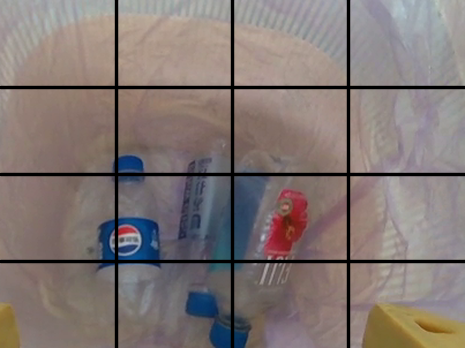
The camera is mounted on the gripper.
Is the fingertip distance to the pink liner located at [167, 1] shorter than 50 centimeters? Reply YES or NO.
YES.
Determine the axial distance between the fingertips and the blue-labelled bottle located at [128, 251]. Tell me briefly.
Close to 23.5 centimeters.
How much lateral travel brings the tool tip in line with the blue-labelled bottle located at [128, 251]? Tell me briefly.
Just about 5.3 centimeters to the left.
